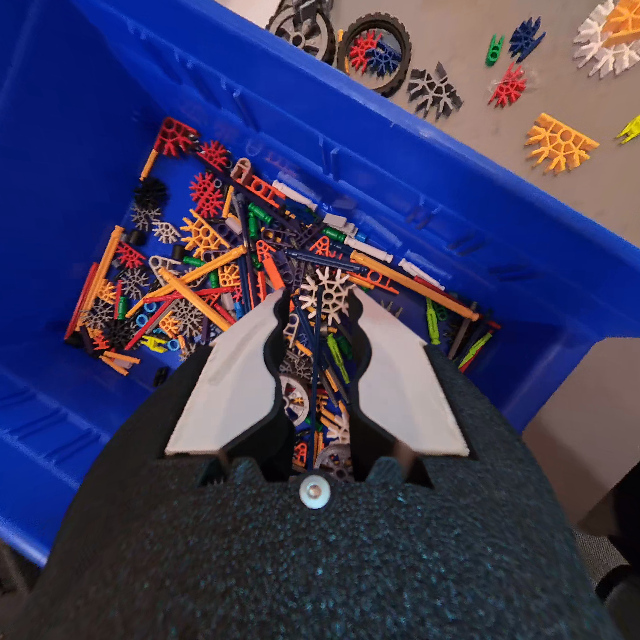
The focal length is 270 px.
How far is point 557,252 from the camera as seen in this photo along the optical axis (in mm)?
90

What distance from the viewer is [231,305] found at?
0.625 ft

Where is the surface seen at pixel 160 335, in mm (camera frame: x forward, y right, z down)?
(200, -119, 12)

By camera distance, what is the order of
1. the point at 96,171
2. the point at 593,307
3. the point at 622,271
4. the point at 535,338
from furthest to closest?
the point at 96,171
the point at 535,338
the point at 593,307
the point at 622,271

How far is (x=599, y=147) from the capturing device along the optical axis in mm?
161

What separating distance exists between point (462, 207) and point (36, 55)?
0.643ft

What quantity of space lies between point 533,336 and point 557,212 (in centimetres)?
8.9

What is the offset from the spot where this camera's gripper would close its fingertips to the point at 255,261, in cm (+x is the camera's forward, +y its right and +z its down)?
(3.2, -4.4, -2.4)

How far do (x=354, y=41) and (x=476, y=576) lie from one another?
24.9 cm

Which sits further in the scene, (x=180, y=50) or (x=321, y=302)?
(x=321, y=302)

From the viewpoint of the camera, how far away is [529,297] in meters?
0.13

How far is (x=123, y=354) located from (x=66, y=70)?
0.17 m

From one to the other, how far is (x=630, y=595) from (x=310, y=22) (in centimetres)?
57.2

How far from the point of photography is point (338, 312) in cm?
18.0

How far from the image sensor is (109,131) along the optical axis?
159 mm

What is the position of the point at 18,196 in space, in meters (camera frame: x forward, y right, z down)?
(0.141, -0.158, -0.065)

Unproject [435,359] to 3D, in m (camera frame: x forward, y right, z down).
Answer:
(0.088, 0.038, 0.013)

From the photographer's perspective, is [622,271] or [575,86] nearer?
[622,271]

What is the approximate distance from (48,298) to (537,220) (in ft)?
0.89

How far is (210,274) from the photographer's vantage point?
188 millimetres

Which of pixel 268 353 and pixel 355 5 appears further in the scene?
pixel 355 5

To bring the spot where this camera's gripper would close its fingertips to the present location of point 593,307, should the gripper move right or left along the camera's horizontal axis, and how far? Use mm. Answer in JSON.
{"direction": "right", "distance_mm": 107}

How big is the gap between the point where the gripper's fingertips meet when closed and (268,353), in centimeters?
6.8

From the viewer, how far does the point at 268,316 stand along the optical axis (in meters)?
0.11

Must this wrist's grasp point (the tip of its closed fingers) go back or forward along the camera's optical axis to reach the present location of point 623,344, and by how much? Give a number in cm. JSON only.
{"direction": "forward", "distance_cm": 1.9}

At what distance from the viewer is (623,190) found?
0.16 meters

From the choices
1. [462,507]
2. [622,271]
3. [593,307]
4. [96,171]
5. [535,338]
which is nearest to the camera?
[462,507]
